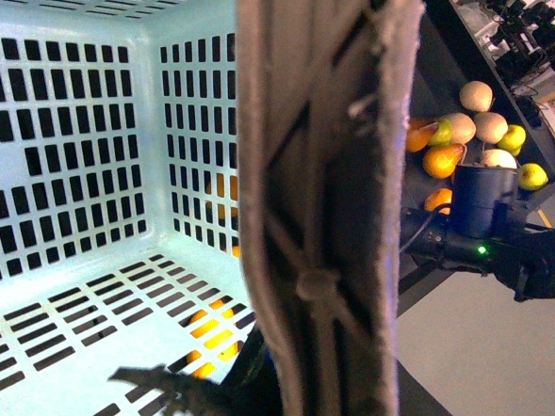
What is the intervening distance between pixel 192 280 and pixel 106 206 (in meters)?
0.101

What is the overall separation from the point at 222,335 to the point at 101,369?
0.081 meters

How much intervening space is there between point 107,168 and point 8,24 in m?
0.115

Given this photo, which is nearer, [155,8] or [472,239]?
[155,8]

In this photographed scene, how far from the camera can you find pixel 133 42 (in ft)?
1.000

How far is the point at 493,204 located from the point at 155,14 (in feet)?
1.133

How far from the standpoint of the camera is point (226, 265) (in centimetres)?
31.8

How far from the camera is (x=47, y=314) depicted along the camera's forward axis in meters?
0.282

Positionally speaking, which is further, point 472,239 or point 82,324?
point 472,239

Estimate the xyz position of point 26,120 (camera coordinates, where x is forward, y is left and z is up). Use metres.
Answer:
(0.264, 0.179, 0.063)

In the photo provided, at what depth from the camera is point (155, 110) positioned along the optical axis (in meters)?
0.313

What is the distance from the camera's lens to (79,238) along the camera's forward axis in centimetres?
31.8

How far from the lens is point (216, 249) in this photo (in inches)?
12.98

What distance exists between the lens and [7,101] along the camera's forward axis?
10.01 inches

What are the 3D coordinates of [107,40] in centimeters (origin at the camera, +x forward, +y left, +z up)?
(29.4, 13.4, 13.2)

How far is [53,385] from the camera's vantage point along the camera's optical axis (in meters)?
0.230

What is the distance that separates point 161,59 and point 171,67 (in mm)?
14

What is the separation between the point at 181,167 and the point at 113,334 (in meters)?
0.141

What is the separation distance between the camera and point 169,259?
34.6cm

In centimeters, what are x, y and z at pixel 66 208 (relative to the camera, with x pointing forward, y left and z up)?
(30.5, 17.3, 0.0)
